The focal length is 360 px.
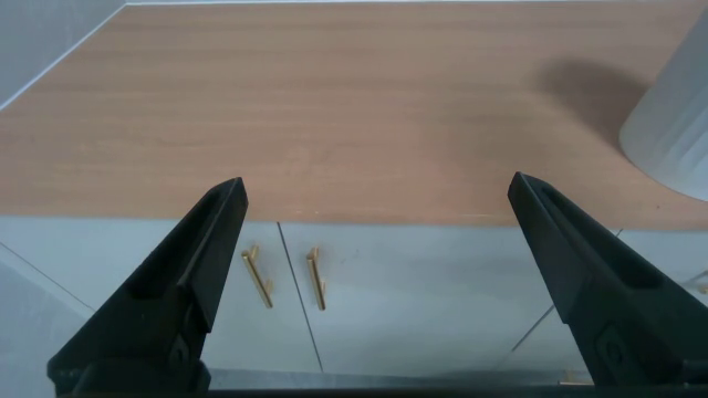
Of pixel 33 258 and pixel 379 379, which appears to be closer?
pixel 33 258

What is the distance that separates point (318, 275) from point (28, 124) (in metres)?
0.455

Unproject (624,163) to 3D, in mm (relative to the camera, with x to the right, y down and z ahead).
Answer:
(334, -50, 440)

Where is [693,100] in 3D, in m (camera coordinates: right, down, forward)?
(0.343, -0.105, 0.360)

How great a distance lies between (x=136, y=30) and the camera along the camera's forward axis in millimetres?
684

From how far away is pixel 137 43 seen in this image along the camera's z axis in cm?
64.5

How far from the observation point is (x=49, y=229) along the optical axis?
448 mm

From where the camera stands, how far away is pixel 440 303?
23.74 inches

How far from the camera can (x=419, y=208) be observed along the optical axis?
1.266ft

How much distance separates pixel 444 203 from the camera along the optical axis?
15.40 inches

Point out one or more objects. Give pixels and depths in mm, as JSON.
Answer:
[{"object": "holder", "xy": [676, 111], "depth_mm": 377}]

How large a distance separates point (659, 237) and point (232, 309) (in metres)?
0.653

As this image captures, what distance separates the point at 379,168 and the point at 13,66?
60.5cm

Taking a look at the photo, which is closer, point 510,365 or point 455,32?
point 455,32

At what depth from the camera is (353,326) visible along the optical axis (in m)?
0.712

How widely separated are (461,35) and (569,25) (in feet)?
0.777

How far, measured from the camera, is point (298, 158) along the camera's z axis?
438 mm

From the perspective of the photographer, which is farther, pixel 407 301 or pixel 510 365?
pixel 510 365
